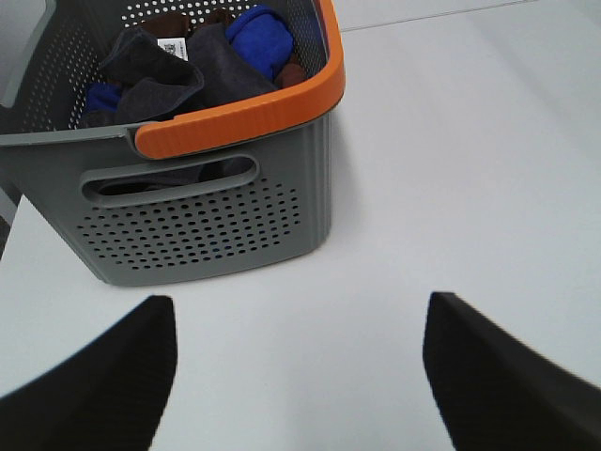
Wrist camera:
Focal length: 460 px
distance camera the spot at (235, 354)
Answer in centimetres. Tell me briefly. Measured from the camera, the spot at (235, 354) is 38.0 cm away.
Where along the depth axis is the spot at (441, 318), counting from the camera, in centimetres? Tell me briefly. The spot at (441, 318) sits 10.8 cm from the camera.
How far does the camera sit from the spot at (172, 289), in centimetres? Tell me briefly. The distance between the lens and the spot at (172, 289) is 42.7 cm.
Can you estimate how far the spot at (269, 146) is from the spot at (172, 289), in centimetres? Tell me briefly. The Euclidean distance from the spot at (172, 289) to the spot at (269, 146) measures 18.9 cm.
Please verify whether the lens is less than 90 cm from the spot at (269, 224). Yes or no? Yes
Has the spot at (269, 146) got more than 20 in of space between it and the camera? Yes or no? No
